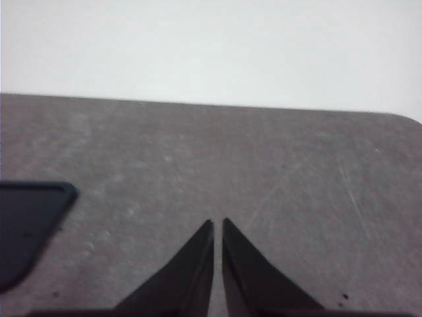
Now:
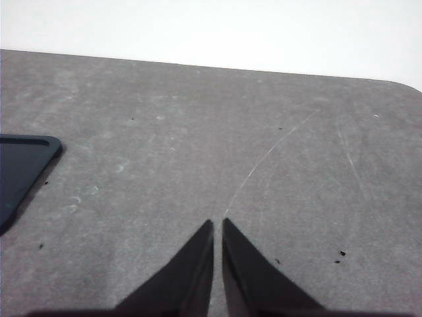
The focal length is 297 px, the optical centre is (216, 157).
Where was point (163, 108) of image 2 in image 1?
[170, 149]
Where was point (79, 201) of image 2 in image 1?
[92, 247]
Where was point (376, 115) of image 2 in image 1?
[377, 150]
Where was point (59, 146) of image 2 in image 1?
[73, 191]
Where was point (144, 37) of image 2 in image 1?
[152, 80]
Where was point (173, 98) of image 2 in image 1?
[180, 138]
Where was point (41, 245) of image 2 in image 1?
[56, 293]
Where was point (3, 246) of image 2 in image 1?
[20, 295]
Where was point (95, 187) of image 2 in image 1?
[107, 233]
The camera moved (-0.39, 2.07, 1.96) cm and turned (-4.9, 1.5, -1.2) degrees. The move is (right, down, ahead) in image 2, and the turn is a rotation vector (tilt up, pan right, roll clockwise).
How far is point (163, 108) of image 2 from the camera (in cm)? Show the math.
Same point in image 1: (170, 149)
Lens distortion: small
With the camera's turn undone = (170, 149) rotated by (4.9, -1.5, 1.2) degrees = (162, 122)
Parallax in y = 122 - 108 = 14 px
Pixels from centre = 122 - 157 = -35 px
Depth = (focal length · move down - pixels from centre · move ahead) / parallax = (297 · 2.07 - (-35) · 1.96) / 14 = (614.79 - (-68.6)) / 14 = 683.39 / 14 = 48.8 cm
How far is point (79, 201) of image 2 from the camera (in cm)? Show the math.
Same point in image 1: (92, 247)
Lens distortion: small
With the camera's turn undone = (92, 247) rotated by (4.9, -1.5, 1.2) degrees = (84, 218)
Parallax in y = 218 - 201 = 17 px
Pixels from centre = 218 - 157 = 61 px
Depth = (focal length · move down - pixels from centre · move ahead) / parallax = (297 · 2.07 - 61 · 1.96) / 17 = (614.79 - 119.56) / 17 = 495.23 / 17 = 29.1 cm
